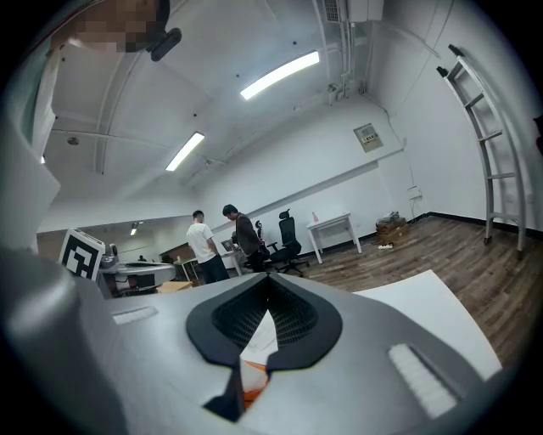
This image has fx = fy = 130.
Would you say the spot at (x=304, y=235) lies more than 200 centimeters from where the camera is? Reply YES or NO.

YES.

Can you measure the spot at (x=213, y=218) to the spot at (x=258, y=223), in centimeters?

161.9 centimeters.

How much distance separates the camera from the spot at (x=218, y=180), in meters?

3.168 meters.

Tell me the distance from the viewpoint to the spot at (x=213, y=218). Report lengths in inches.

134.1 inches.

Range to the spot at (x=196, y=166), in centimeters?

285.6 centimeters.

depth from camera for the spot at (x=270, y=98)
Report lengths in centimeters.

178.0 centimeters.

